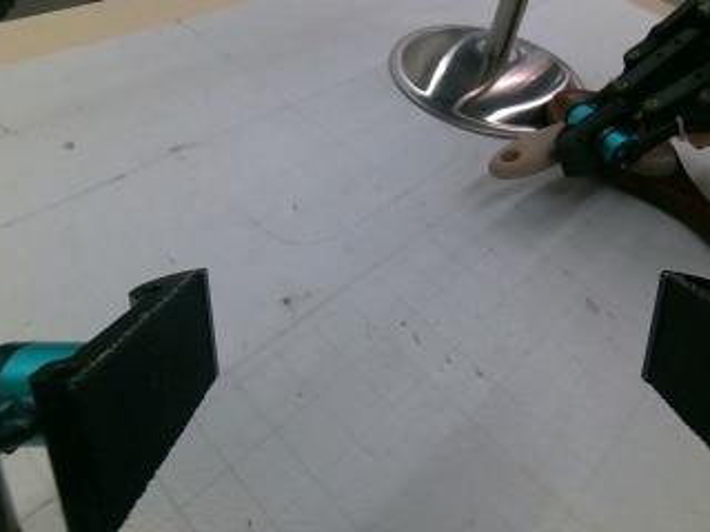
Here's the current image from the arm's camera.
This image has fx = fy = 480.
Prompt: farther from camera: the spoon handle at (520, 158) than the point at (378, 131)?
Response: No

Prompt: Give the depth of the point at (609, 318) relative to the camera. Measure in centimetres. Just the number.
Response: 22.6

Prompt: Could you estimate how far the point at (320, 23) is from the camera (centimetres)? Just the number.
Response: 37.7

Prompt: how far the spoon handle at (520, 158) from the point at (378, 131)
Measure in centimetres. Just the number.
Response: 9.0

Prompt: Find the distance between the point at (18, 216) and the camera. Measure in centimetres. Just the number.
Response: 23.3

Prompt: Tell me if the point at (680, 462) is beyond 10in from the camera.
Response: No

